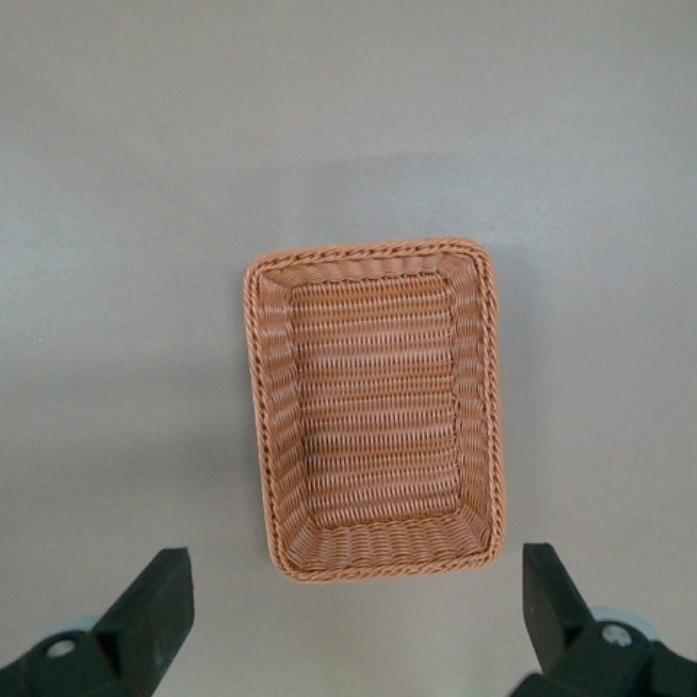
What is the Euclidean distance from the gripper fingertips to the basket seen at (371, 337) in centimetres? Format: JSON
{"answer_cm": 43.9}
